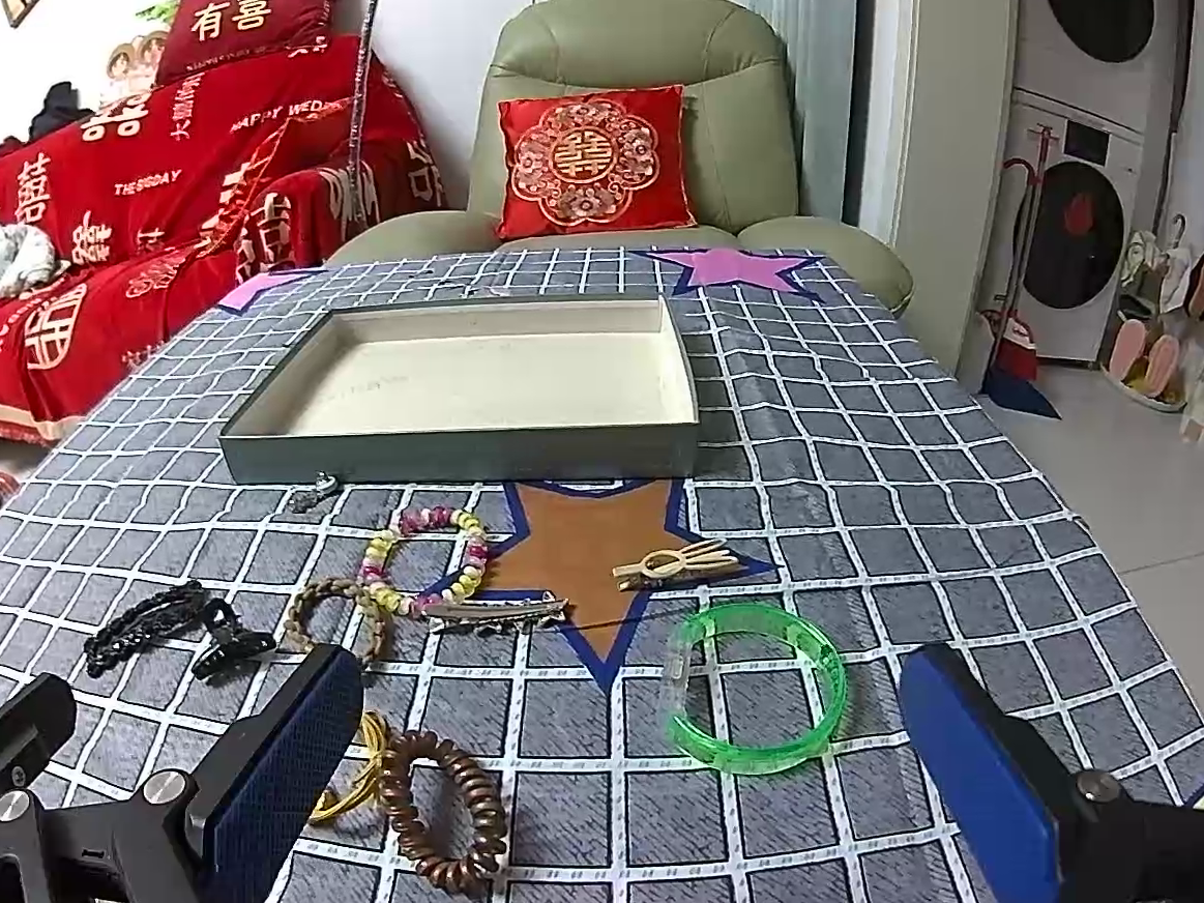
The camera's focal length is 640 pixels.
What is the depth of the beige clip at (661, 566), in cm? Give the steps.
Physical size ≈ 5.9 cm
Edges: (612, 574), (737, 555)
Size in the image = sqrt((737 - 612)^2 + (574 - 555)^2) = 126 px
Depth = focal length * physical size / size in the image = 640 * 5.9 / 126 = 30.0 cm
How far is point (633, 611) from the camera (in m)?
0.281
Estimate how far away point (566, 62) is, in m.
1.334
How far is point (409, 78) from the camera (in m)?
1.665
